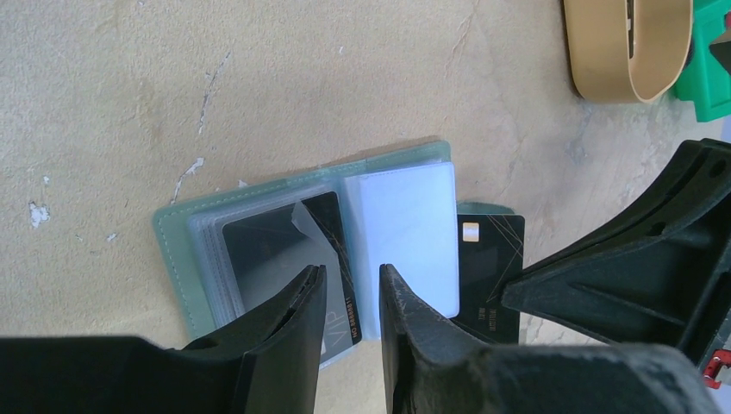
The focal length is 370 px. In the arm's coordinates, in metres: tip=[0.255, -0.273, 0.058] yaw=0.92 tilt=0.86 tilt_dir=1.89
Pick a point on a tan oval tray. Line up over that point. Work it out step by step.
Tan oval tray: pixel (615, 78)
Spot straight below the gripper: (317, 254)
Error right in the image: about 0.212 m
Error up in the image: about 0.100 m
Image right, in the arm's axes = (cos(yaw), sin(yaw)) = (cos(0.92), sin(0.92)) = (0.606, 0.796)
Image up, in the arm's axes = (-sin(yaw), cos(yaw)) = (-0.796, 0.606)
Move = error right * image right + error up * image up = 0.212 * (0.606, 0.796) + 0.100 * (-0.796, 0.606) = (0.049, 0.229) m
Goal = tip + move = (0.255, -0.273) + (0.049, 0.229) = (0.304, -0.044) m
Distance to move = sqrt(0.049^2 + 0.229^2) = 0.234 m
Lined up before moving (within 0.02 m)? 0.234 >= 0.02, so no
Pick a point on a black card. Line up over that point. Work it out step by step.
Black card: pixel (490, 233)
Spot straight below the gripper: (317, 254)
Error right in the image: about 0.097 m
Error up in the image: about 0.003 m
Image right, in the arm's axes = (cos(yaw), sin(yaw)) = (cos(0.92), sin(0.92)) = (0.606, 0.796)
Image up, in the arm's axes = (-sin(yaw), cos(yaw)) = (-0.796, 0.606)
Move = error right * image right + error up * image up = 0.097 * (0.606, 0.796) + 0.003 * (-0.796, 0.606) = (0.056, 0.079) m
Goal = tip + move = (0.255, -0.273) + (0.056, 0.079) = (0.311, -0.194) m
Distance to move = sqrt(0.056^2 + 0.079^2) = 0.097 m
Lined up before moving (within 0.02 m)? 0.097 >= 0.02, so no
